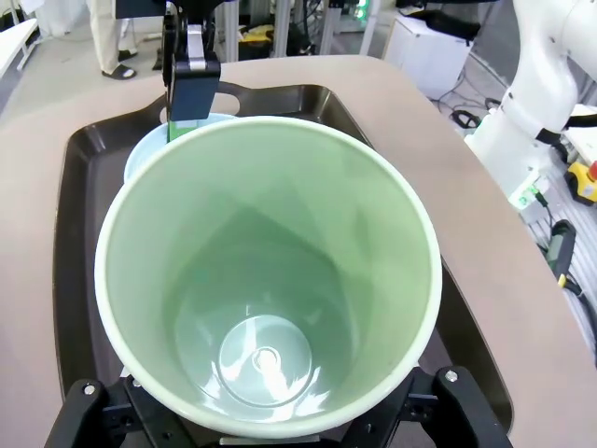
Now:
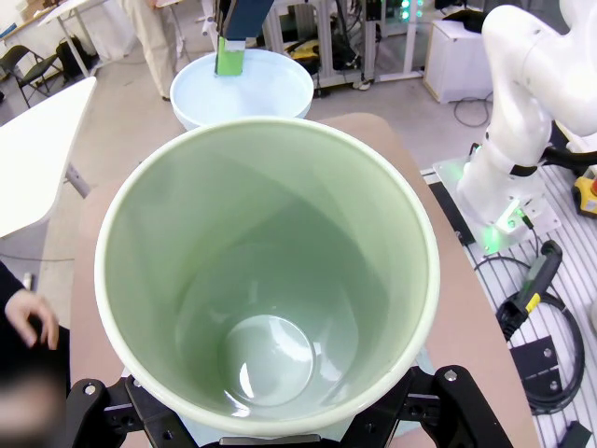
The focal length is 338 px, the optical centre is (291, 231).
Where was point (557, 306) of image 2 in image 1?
[573, 291]
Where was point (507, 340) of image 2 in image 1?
hidden
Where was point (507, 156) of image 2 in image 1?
[535, 118]
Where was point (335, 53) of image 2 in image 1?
[290, 39]
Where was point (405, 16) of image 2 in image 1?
[360, 14]
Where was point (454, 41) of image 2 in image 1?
[417, 37]
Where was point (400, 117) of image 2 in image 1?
hidden
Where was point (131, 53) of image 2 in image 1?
[72, 30]
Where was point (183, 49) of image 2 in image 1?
[127, 29]
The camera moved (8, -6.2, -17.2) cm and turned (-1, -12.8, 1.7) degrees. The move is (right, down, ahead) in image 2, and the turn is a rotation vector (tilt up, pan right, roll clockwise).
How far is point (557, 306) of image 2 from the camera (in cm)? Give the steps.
Match in image 1: (573, 291)
Lens distortion: too large to triangulate
Estimated depth: about 49.6 cm
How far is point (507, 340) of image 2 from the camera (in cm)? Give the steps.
Match in image 1: hidden, so can't triangulate
Estimated depth: about 46.8 cm
